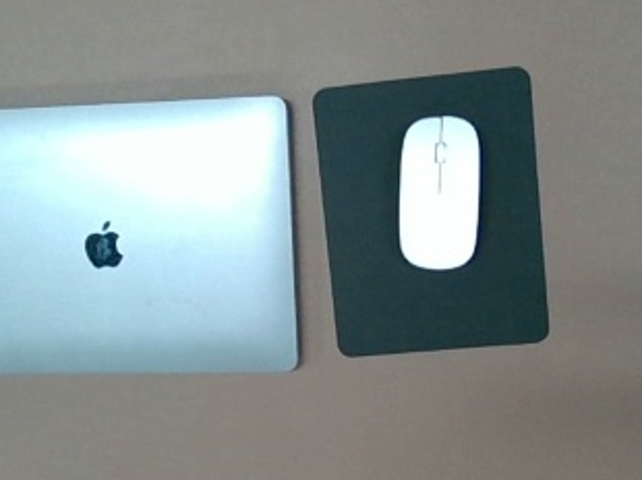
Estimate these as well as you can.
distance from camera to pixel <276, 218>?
24.4 inches
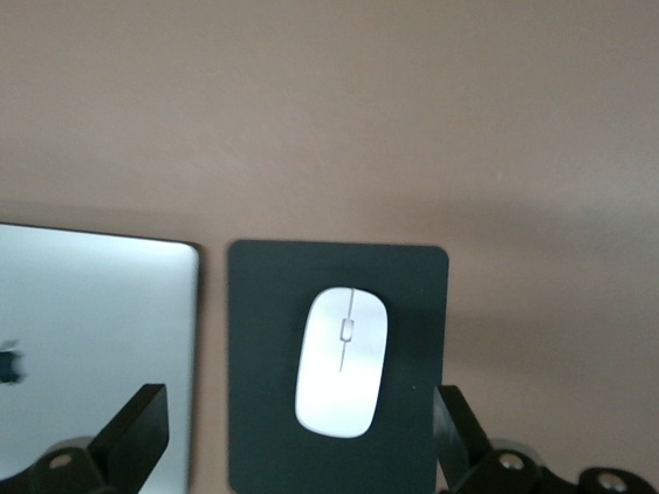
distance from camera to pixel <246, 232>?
13.1 inches
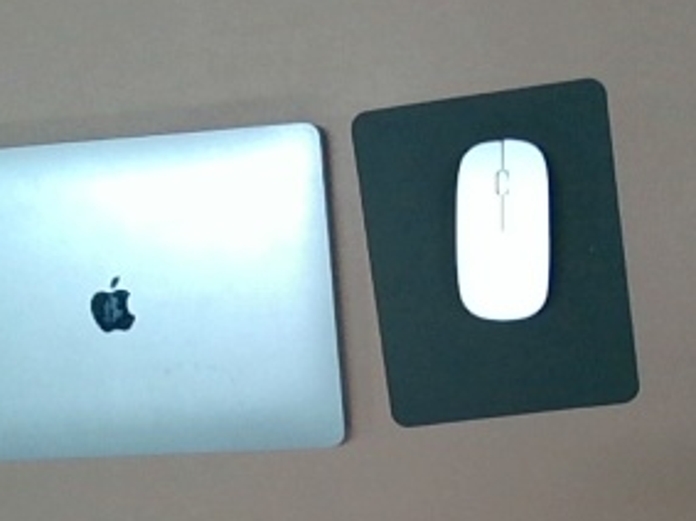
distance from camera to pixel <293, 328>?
25.0 inches
